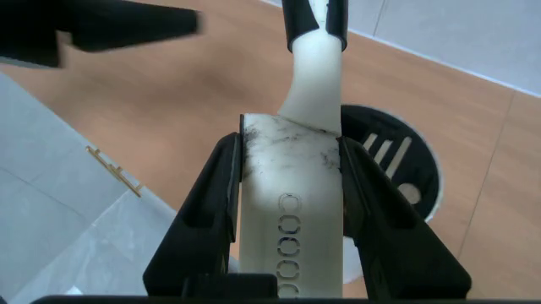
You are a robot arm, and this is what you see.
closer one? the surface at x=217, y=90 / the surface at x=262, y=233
The surface at x=262, y=233

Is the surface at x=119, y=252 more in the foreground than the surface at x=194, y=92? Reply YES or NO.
NO

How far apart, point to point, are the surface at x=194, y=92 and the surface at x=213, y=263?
Around 603 millimeters

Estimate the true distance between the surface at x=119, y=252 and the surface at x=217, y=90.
Around 1048 millimeters

